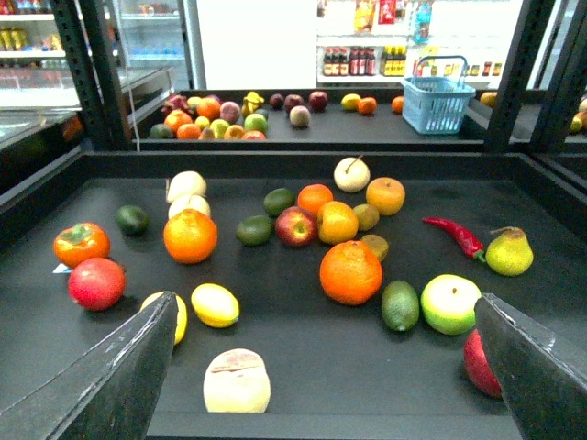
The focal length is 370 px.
<question>Would the avocado go between two walls 3 cm apart?</question>
<answer>No.</answer>
<question>What's the camera's distance to the pear?</question>
<answer>64.6 cm.</answer>
<question>Work out which of the big orange and the lemon is closer to the camera.</question>
<answer>The lemon.</answer>
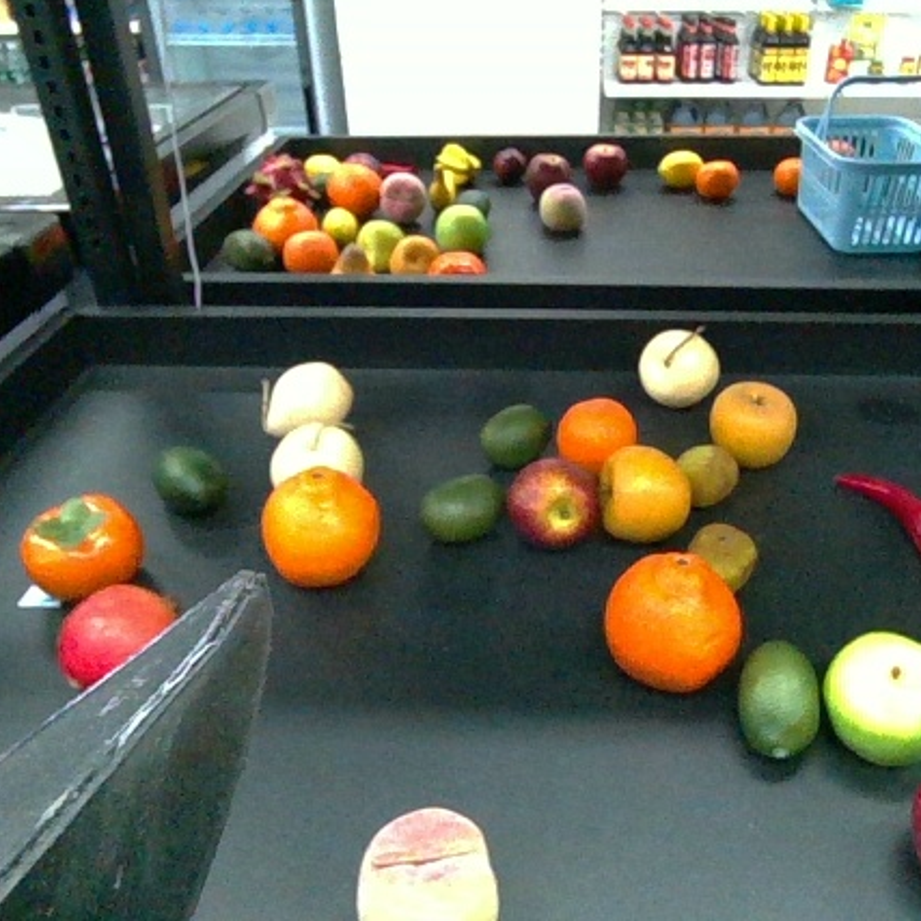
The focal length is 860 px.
<question>Would the red apple go between two walls 20 cm apart?</question>
<answer>Yes.</answer>
<question>What's the camera's distance to the lemon?</question>
<answer>168.2 cm.</answer>
